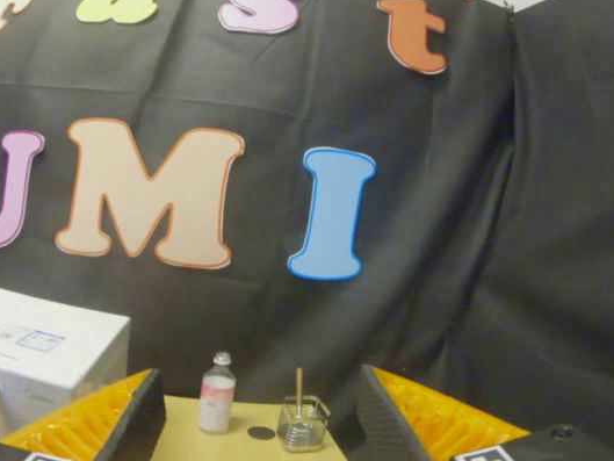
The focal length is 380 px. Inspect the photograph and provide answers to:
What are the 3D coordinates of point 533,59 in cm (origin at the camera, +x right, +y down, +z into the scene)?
(60.3, -47.9, 72.7)

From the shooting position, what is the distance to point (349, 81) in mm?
759

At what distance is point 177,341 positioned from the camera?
696 millimetres

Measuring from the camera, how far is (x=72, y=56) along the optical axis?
0.628 meters

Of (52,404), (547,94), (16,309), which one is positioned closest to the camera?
(52,404)

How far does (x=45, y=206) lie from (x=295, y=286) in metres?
0.555

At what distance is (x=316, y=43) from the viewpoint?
75.0 cm

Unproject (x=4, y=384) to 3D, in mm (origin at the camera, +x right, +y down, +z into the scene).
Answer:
(-307, 191, 257)

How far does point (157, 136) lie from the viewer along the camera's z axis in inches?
26.58

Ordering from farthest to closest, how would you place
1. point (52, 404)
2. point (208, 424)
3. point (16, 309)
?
point (208, 424) > point (16, 309) > point (52, 404)

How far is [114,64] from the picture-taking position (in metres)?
0.652

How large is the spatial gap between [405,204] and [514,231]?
0.268m

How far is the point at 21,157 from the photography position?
60.1 centimetres

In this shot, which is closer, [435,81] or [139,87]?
[139,87]

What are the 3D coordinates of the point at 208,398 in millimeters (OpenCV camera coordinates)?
(-168, 349, 592)

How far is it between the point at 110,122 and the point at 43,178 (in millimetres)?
197

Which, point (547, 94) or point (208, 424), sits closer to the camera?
point (208, 424)

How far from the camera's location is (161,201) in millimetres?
677

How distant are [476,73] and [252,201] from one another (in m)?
0.670

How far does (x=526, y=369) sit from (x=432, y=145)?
59.6cm

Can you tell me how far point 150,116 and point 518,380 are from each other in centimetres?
98.8

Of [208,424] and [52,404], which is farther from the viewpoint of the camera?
[208,424]

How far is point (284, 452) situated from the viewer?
57.9cm
